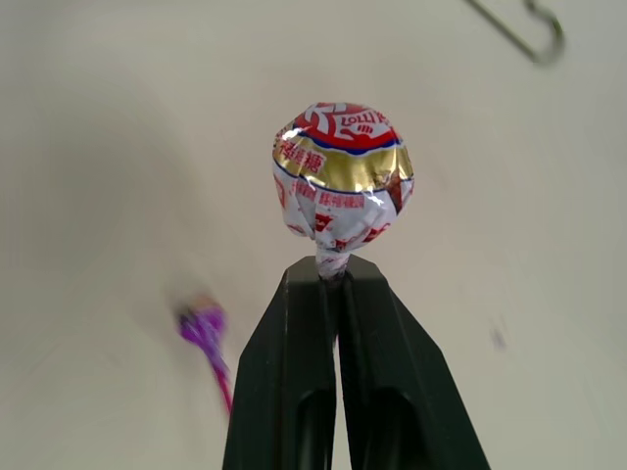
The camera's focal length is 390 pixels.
**Quick one: is the pink lollipop under 67 mm wide?**
Yes

**Tell me the distance from the camera to the pink lollipop. In mm, please. No need to be exact.**
73 mm

